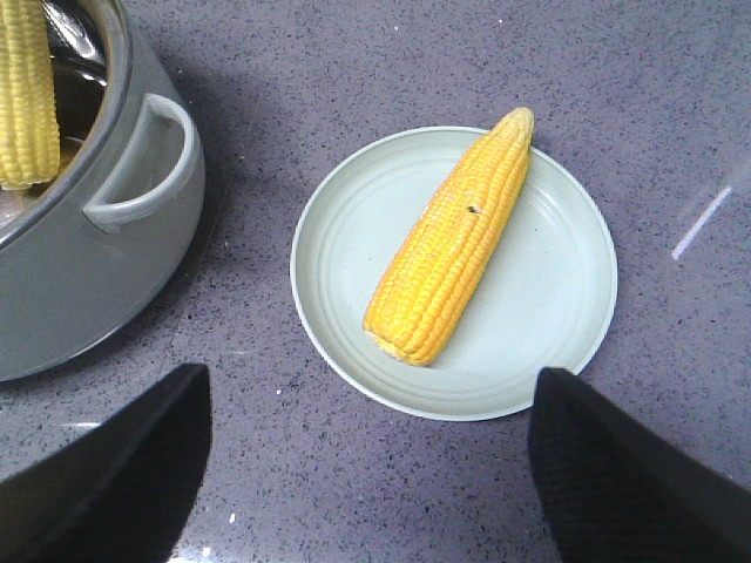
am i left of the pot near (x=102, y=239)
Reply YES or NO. NO.
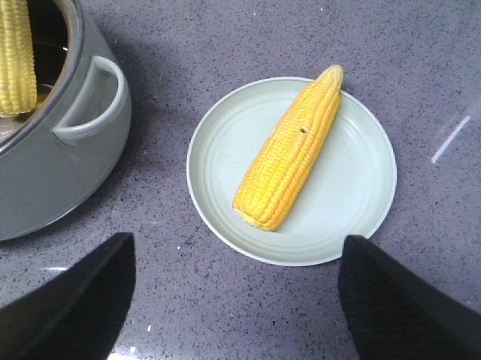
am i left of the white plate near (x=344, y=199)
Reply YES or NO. YES.
